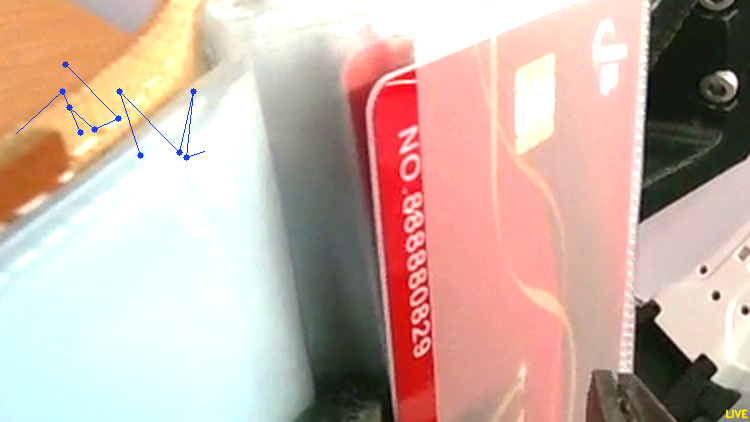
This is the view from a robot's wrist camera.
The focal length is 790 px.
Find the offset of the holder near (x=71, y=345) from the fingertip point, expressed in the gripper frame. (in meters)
left: 0.030 / up: 0.035 / back: 0.028
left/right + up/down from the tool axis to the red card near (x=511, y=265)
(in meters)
right: 0.003 / up: 0.017
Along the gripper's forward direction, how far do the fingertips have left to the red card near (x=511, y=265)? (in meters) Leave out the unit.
0.008
